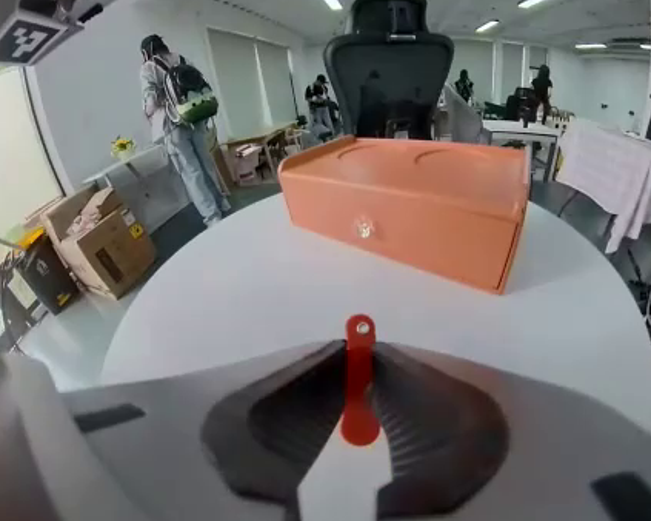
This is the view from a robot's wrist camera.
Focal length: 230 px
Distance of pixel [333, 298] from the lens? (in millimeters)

185 millimeters

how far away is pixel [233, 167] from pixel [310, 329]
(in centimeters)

364.3 centimeters

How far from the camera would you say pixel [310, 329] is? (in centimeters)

16.8 centimeters

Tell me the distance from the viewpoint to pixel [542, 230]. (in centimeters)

17.7 centimeters

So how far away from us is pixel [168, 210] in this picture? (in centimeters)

238.1 centimeters

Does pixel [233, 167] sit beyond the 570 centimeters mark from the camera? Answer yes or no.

No

